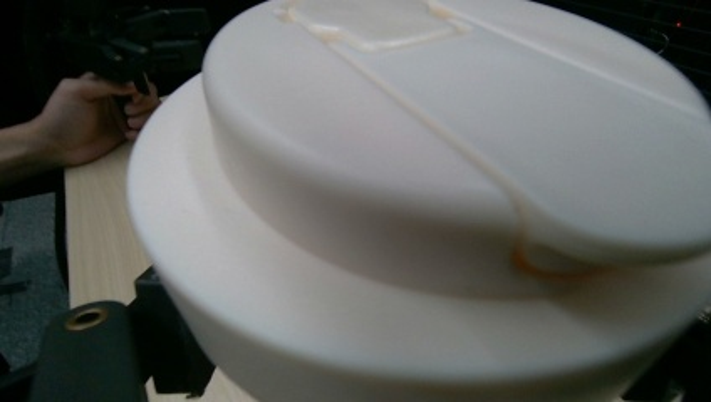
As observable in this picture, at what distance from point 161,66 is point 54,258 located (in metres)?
1.212

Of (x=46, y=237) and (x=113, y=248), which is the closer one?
(x=113, y=248)

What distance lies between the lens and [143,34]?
1.204ft

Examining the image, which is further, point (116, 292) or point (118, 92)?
point (118, 92)

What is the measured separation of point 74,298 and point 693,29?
2.155 meters

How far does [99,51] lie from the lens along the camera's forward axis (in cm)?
31.1

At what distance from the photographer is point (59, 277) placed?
1.125m

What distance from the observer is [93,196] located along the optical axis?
35.0 cm

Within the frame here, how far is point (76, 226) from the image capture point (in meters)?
0.320

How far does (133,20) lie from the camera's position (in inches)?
14.17

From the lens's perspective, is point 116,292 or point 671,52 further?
point 671,52

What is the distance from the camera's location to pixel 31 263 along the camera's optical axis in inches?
46.02

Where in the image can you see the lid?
(453,168)

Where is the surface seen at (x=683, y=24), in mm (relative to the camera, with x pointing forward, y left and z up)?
(1501, -1356, 730)

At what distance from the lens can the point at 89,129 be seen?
0.371m

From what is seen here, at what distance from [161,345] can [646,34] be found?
1999 mm

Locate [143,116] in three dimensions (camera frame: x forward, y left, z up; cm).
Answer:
(39.4, 23.0, 9.2)

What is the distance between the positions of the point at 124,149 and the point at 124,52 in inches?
5.00
